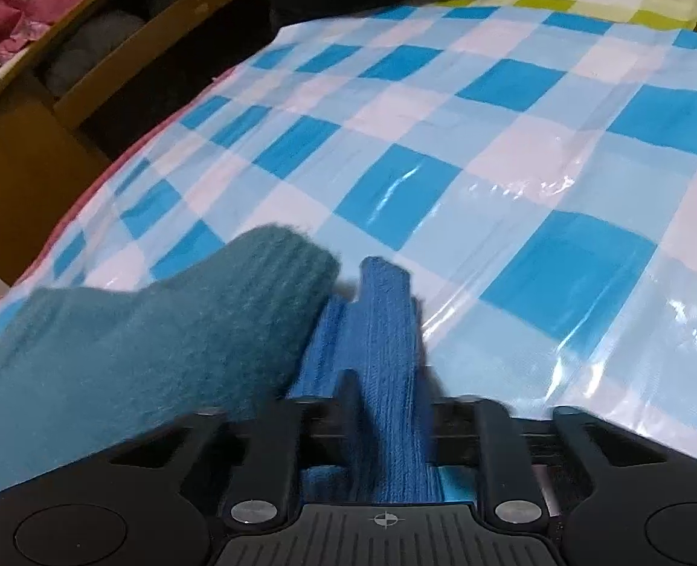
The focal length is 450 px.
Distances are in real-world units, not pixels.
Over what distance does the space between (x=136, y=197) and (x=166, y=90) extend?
0.53 metres

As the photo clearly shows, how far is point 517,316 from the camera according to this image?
0.541 feet

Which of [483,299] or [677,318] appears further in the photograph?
[483,299]

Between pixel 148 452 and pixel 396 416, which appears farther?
pixel 396 416

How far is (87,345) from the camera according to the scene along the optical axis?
0.18 metres

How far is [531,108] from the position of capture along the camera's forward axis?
0.759 ft

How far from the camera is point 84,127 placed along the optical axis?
0.75 meters

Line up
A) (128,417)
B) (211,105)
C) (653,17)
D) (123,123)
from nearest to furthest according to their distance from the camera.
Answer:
(128,417)
(653,17)
(211,105)
(123,123)

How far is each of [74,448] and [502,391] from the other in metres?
0.17

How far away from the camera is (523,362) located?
0.15m

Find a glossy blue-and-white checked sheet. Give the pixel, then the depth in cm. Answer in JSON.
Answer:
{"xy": [568, 168], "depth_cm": 19.3}

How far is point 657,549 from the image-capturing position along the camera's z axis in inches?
1.60

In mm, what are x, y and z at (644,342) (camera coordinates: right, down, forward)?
(103, 22, 133)

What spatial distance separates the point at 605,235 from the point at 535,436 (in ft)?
0.39

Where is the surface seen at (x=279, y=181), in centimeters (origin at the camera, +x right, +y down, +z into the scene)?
(-4.7, -6.8, 29.8)

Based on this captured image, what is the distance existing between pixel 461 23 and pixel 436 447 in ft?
1.19

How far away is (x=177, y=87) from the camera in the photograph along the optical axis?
31.96 inches

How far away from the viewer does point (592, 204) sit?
0.17m
